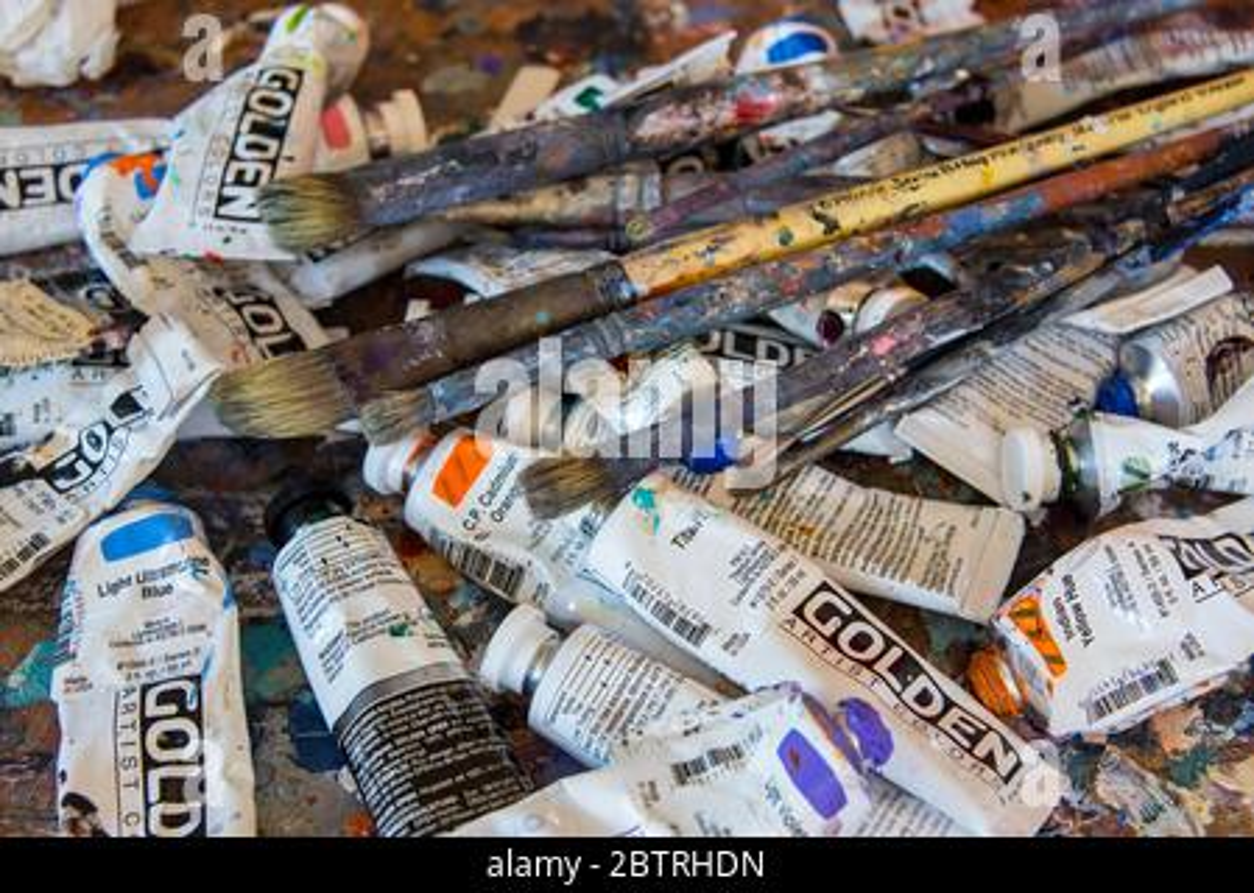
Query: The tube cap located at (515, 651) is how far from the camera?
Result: The tube cap located at (515, 651) sits 58.4 cm from the camera.
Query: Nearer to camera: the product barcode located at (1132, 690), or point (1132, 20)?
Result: Comparing the product barcode located at (1132, 690) with point (1132, 20), the nearer to the camera is the product barcode located at (1132, 690).
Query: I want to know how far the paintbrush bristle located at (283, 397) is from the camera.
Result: Relative to the camera, the paintbrush bristle located at (283, 397) sits at a depth of 60.9 cm.
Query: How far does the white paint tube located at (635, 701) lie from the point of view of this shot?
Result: The estimated depth of the white paint tube located at (635, 701) from the camera is 57.2 cm.
